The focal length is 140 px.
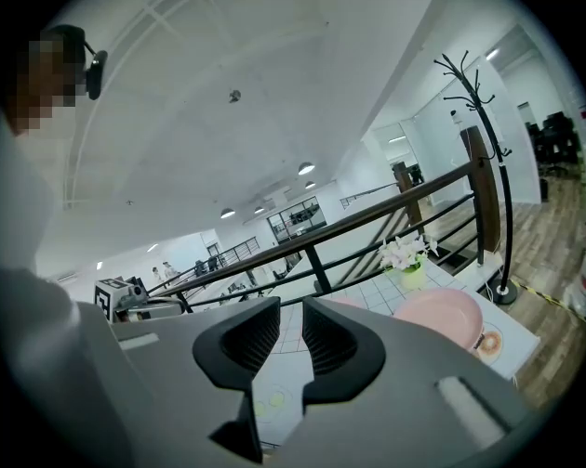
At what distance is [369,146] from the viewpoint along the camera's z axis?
263.8 cm

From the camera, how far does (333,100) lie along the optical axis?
2.098 meters

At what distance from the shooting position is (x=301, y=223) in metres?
7.372

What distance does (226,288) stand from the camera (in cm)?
475.8

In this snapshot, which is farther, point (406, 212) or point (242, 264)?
point (406, 212)

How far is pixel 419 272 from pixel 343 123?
3.251 metres

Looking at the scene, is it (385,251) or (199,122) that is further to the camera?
(199,122)

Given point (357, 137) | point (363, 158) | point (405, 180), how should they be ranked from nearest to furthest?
point (405, 180), point (357, 137), point (363, 158)

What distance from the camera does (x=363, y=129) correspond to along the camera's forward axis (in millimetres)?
2093

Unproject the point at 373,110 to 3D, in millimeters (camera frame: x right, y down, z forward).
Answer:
(1203, -1836, 1487)

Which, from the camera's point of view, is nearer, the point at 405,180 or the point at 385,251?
the point at 385,251

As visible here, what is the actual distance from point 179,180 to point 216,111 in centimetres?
226.9

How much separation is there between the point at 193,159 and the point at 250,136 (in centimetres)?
152.2

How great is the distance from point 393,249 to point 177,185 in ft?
15.827

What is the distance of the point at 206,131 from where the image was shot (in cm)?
217.1

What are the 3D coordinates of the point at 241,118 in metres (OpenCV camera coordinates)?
(-1.082, -2.394, 2.298)

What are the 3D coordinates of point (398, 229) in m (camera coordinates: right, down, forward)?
(1.765, -0.059, 2.016)

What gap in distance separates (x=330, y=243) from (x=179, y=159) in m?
3.705

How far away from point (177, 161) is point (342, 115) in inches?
147.65

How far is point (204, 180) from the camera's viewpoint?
3727 mm

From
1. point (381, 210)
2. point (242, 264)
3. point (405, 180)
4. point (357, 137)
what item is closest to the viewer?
point (381, 210)

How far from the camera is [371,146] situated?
262.8 centimetres

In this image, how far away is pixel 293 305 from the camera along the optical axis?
2.255 feet
